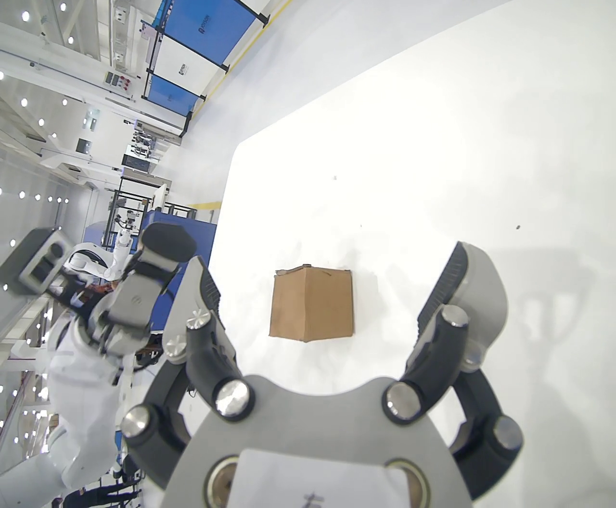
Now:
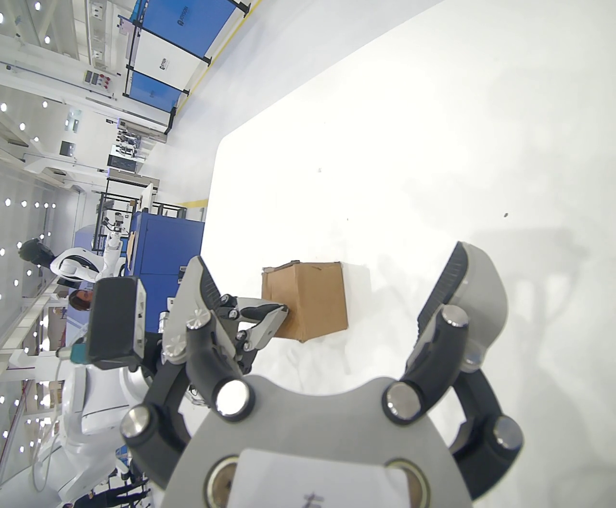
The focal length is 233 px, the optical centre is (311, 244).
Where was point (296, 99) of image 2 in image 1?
[315, 109]
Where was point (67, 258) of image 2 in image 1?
[77, 252]
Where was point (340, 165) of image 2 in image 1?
[356, 173]
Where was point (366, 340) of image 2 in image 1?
[375, 345]
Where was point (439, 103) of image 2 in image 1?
[455, 119]
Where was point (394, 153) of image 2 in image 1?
[410, 164]
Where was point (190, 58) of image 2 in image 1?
[209, 65]
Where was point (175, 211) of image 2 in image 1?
[185, 212]
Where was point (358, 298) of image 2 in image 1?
[369, 303]
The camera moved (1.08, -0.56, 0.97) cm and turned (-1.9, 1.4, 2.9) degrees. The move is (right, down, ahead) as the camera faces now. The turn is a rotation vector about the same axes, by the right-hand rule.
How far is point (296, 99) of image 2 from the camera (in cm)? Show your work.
In image 1: (315, 109)
Lens distortion: small
With the camera's turn undone = (315, 109) rotated by (1.9, -1.4, -2.9) degrees = (302, 99)
Parallax in x = 302 - 296 = 6 px, too small to triangulate
Depth by eye ≈ 43.7 cm
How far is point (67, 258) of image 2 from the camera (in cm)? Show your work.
In image 1: (77, 252)
Lens distortion: too large to triangulate
Depth by eye ≈ 160.3 cm
